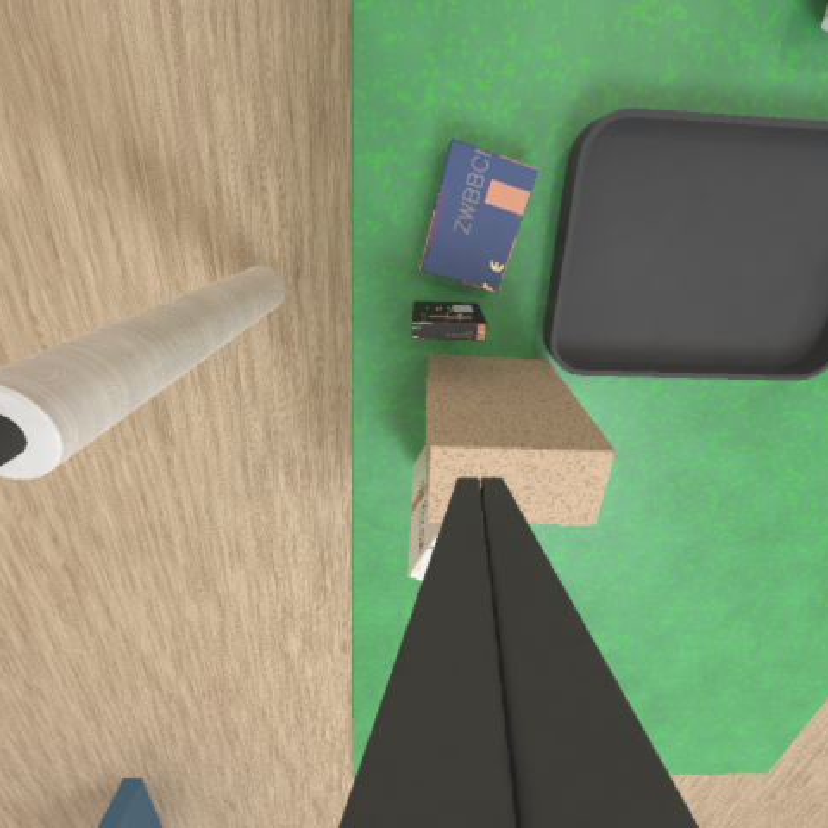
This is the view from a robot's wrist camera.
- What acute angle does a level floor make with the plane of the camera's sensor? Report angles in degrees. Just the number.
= 27
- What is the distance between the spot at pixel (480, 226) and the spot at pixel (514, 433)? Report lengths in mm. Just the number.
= 149
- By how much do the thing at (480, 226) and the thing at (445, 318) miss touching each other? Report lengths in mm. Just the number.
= 15
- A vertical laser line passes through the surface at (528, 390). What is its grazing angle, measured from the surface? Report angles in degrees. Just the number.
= 0
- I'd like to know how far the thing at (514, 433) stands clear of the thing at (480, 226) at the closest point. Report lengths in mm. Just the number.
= 57
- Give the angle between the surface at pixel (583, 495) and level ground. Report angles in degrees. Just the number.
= 0
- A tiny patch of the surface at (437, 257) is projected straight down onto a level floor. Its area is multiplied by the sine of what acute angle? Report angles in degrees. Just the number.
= 90
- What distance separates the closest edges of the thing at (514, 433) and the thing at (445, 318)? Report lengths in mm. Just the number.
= 31
